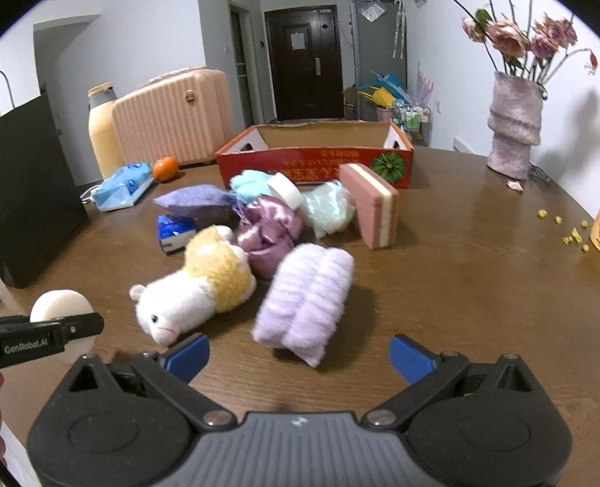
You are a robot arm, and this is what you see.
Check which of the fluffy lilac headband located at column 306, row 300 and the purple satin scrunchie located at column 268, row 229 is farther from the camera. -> The purple satin scrunchie
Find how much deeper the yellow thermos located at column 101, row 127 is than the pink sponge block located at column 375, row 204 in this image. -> About 283 mm
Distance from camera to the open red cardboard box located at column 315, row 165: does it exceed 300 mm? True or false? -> True
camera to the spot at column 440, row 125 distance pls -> About 1533 mm
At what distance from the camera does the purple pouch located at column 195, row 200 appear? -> About 331 mm
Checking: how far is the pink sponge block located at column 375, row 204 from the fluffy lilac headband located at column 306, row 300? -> About 145 mm
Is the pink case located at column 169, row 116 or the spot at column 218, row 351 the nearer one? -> The spot at column 218, row 351
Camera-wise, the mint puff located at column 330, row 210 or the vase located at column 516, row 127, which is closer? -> The mint puff
